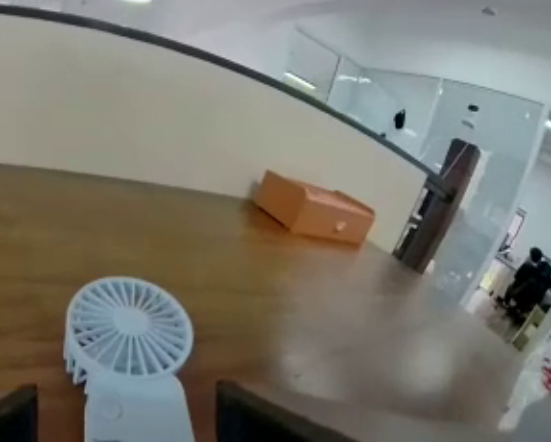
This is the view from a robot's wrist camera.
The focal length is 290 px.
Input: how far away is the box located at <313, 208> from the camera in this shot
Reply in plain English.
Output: Roughly 23.3 inches.
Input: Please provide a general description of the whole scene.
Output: The photo shows a tilted view of a brown wooden tabletop bearing a white handheld fan and an orange-brown box. A cream-coloured panel with a dark top edge stands behind the table. Glass partitions and a bright indoor area are visible in the background.
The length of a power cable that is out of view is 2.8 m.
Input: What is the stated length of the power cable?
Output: 2.8 m
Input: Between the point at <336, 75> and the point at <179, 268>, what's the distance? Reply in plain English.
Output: ~169.5 inches
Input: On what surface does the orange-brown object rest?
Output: The orange-brown object rests on a wooden table.
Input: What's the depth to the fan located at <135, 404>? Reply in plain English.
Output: About 4.1 inches.
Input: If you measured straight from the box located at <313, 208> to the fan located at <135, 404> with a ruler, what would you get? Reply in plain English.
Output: Roughly 20.3 inches.
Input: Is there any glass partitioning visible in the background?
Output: Yes, glass partitioning is visible in the background.
